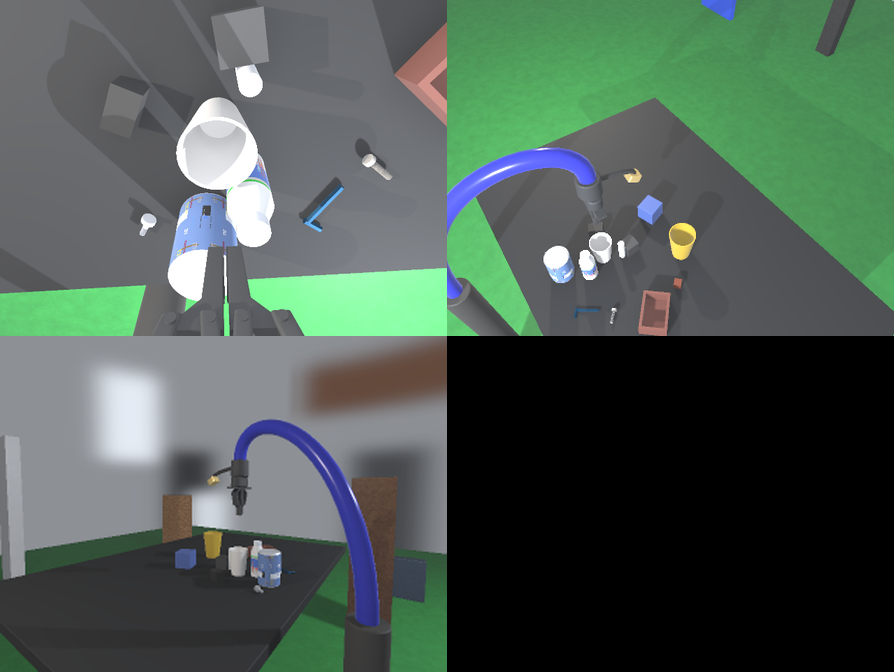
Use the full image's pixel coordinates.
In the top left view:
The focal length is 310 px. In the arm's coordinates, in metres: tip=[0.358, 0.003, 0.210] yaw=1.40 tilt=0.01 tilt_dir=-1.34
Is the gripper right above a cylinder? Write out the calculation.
Cylinder: pixel (248, 80)
Spot straight below the gripper: (223, 118)
Gap right in the picture ~ 0.023 m
Gap up in the picture ~ 0.058 m
Picture right, in the arm's axes = (cos(yaw), sin(yaw)) = (cos(1.40), sin(1.40)) = (0.170, 0.985)
Picture up, in the arm's axes = (-sin(yaw), cos(yaw)) = (-0.985, 0.170)
Move = gap right * picture right + gap up * picture up = 0.023 * (0.170, 0.985) + 0.058 * (-0.985, 0.170) = (-0.053, 0.033) m
Goal = tip + move = (0.358, 0.003) + (-0.053, 0.033) = (0.305, 0.036) m
Length of the move = sqrt((-0.053)**2 + 0.033**2) = 0.062 m
Lined up (within 0.02 m)? 0.062 >= 0.02, so no
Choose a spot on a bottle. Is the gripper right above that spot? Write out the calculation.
Bottle: pixel (251, 206)
Spot straight below the gripper: (223, 118)
Gap right in the picture ~ 0.024 m
Gap up in the picture ~ -0.048 m
Picture right, in the arm's axes = (cos(yaw), sin(yaw)) = (cos(1.40), sin(1.40)) = (0.170, 0.985)
Picture up, in the arm's axes = (-sin(yaw), cos(yaw)) = (-0.985, 0.170)
Move = gap right * picture right + gap up * picture up = 0.024 * (0.170, 0.985) + (-0.048) * (-0.985, 0.170) = (0.051, 0.015) m
Goal = tip + move = (0.358, 0.003) + (0.051, 0.015) = (0.409, 0.018) m
Length of the move = sqrt(0.051**2 + 0.015**2) = 0.053 m
Lined up (within 0.02 m)? 0.053 >= 0.02, so no
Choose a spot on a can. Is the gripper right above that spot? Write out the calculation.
Can: pixel (195, 239)
Spot straight below the gripper: (223, 118)
Gap right in the picture ~ -0.032 m
Gap up in the picture ~ -0.099 m
Picture right, in the arm's axes = (cos(yaw), sin(yaw)) = (cos(1.40), sin(1.40)) = (0.170, 0.985)
Picture up, in the arm's axes = (-sin(yaw), cos(yaw)) = (-0.985, 0.170)
Move = gap right * picture right + gap up * picture up = -0.032 * (0.170, 0.985) + (-0.099) * (-0.985, 0.170) = (0.092, -0.048) m
Goal = tip + move = (0.358, 0.003) + (0.092, -0.048) = (0.450, -0.045) m
Length of the move = sqrt(0.092**2 + (-0.048)**2) = 0.104 m
Lined up (within 0.02 m)? 0.104 >= 0.02, so no
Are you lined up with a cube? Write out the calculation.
Cube: pixel (240, 37)
Spot straight below the gripper: (223, 118)
Gap right in the picture ~ 0.017 m
Gap up in the picture ~ 0.088 m
Picture right, in the arm's axes = (cos(yaw), sin(yaw)) = (cos(1.40), sin(1.40)) = (0.170, 0.985)
Picture up, in the arm's axes = (-sin(yaw), cos(yaw)) = (-0.985, 0.170)
Move = gap right * picture right + gap up * picture up = 0.017 * (0.170, 0.985) + 0.088 * (-0.985, 0.170) = (-0.084, 0.032) m
Goal = tip + move = (0.358, 0.003) + (-0.084, 0.032) = (0.274, 0.035) m
Length of the move = sqrt((-0.084)**2 + 0.032**2) = 0.090 m
Lined up (within 0.02 m)? 0.090 >= 0.02, so no
